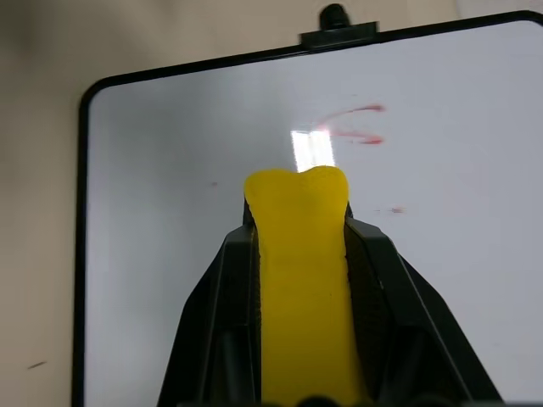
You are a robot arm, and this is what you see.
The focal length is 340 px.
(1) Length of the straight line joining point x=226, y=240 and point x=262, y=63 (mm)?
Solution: 101
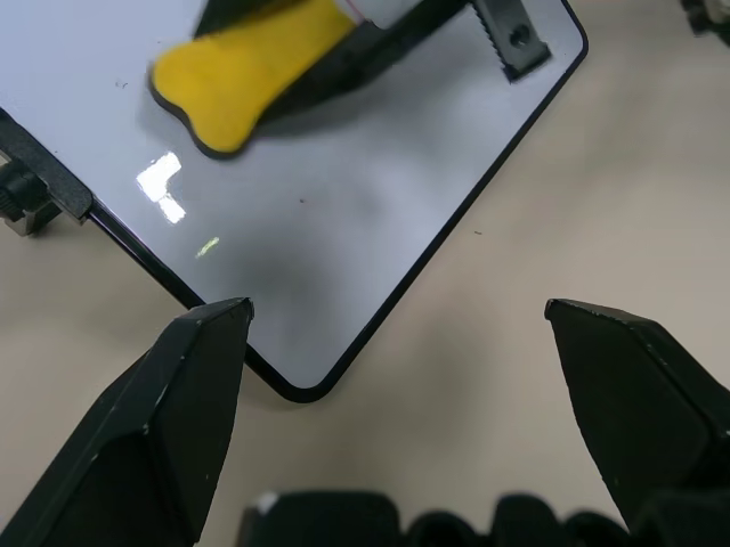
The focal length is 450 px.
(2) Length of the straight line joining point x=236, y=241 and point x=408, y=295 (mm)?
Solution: 72
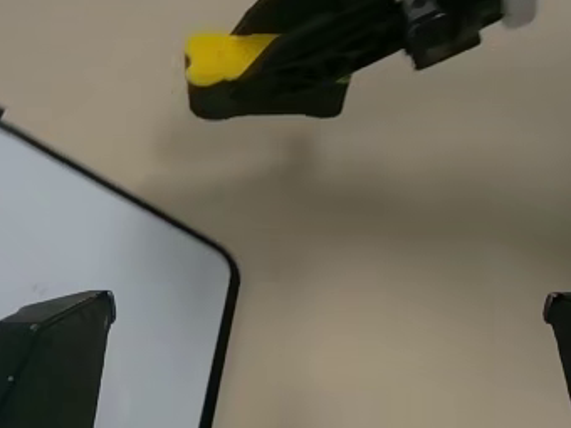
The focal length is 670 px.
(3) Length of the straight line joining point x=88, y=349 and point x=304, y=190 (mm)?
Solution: 224
